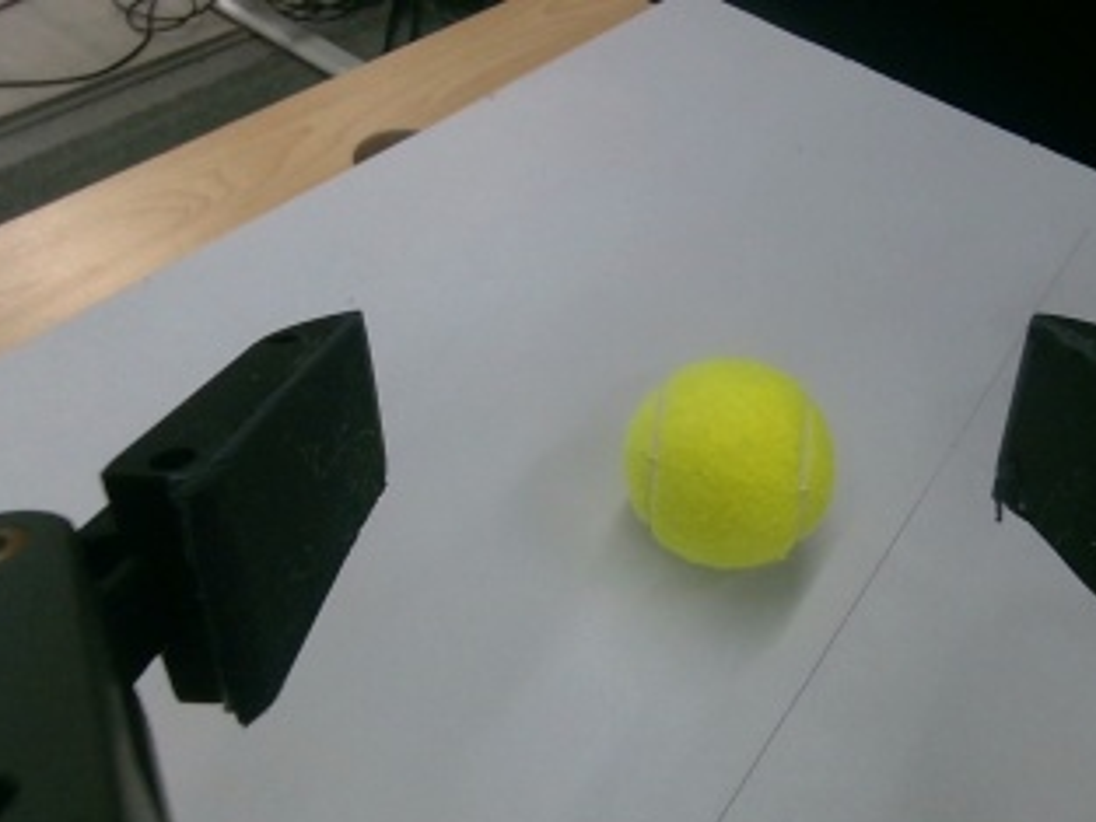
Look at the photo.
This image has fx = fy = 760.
width (the ball) (meters) = 0.06
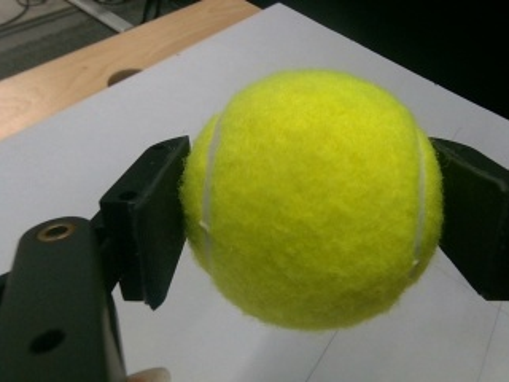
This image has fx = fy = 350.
width (the fuzzy yellow-green tennis ball) (meters) = 0.06
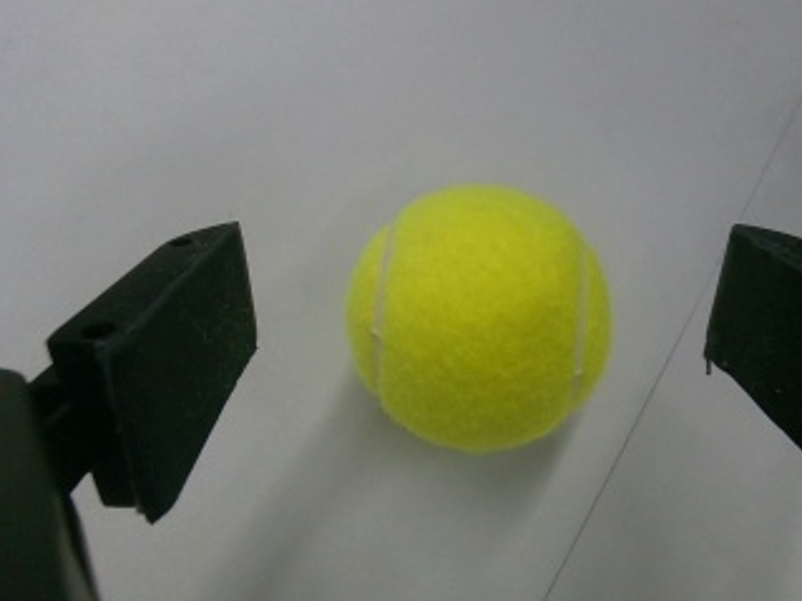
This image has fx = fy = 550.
width (the yellow tennis ball) (meters) = 0.06
